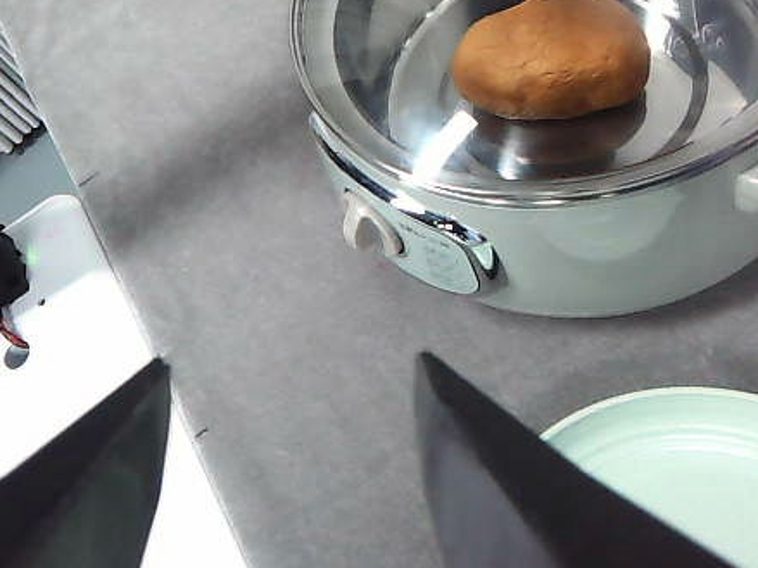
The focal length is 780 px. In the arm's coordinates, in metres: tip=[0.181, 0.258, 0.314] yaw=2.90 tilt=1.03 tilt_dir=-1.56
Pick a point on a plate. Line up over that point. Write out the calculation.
Plate: pixel (707, 475)
Going straight down, the gripper lands: below the image
Error right in the image ~ 0.079 m
Error up in the image ~ 0.049 m
Image right, in the arm's axes = (cos(yaw), sin(yaw)) = (cos(2.90), sin(2.90)) = (-0.971, 0.239)
Image up, in the arm's axes = (-sin(yaw), cos(yaw)) = (-0.239, -0.971)
Move = error right * image right + error up * image up = 0.079 * (-0.971, 0.239) + 0.049 * (-0.239, -0.971) = (-0.088, -0.029) m
Target = tip + move = (0.181, 0.258) + (-0.088, -0.029) = (0.093, 0.229) m
Length of the move = sqrt((-0.088)**2 + (-0.029)**2) = 0.093 m
Lined up before the move (within 0.02 m)? 0.093 >= 0.02, so no
